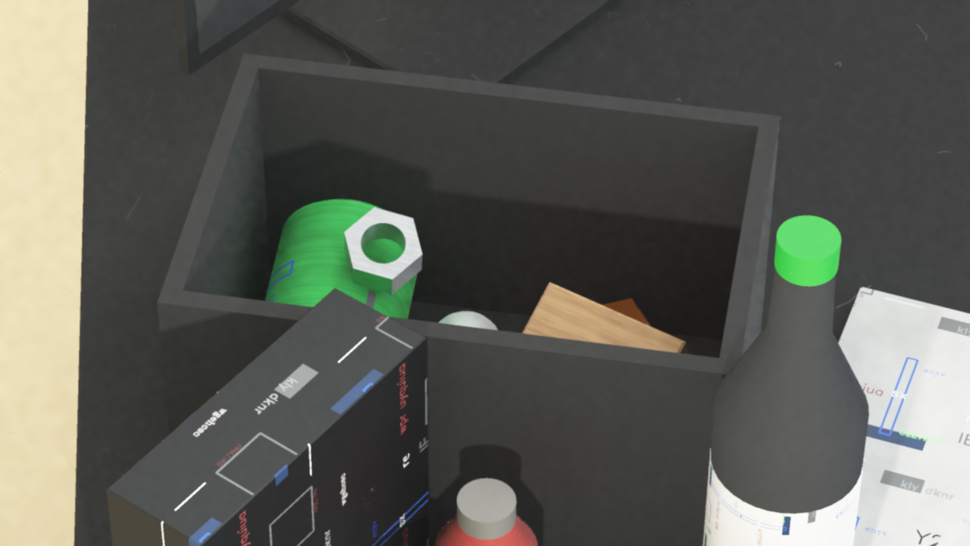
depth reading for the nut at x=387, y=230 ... 5.9 ft
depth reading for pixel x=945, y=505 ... 5.9 ft
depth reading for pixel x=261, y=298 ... 6.3 ft
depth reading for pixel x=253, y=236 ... 6.1 ft
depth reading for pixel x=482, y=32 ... 6.8 ft
